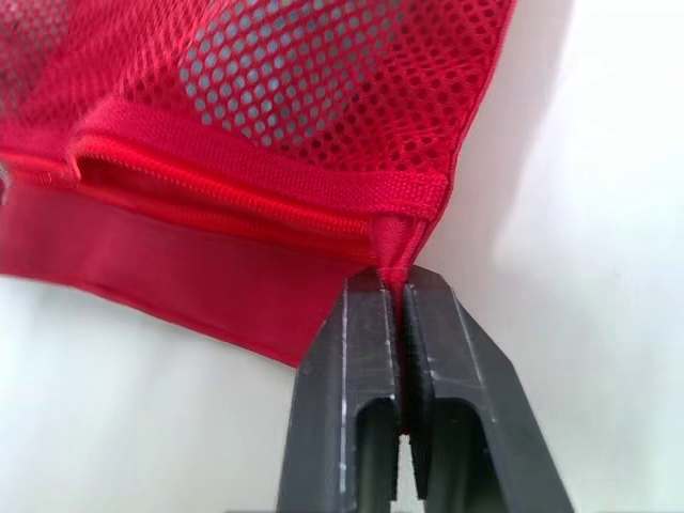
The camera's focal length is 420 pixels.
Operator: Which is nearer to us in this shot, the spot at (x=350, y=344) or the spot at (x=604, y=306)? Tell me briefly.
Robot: The spot at (x=350, y=344) is closer to the camera.
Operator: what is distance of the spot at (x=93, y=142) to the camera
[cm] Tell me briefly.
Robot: I'd say 9.9 cm.
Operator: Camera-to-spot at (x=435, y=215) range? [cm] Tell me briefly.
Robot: Around 8.9 cm.
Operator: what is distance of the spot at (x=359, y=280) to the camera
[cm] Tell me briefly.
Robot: Estimated at 8.1 cm.
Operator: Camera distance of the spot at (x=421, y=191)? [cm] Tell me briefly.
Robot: 9.0 cm from the camera.
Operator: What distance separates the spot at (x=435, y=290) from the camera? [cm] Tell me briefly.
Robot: The depth is 7.5 cm.
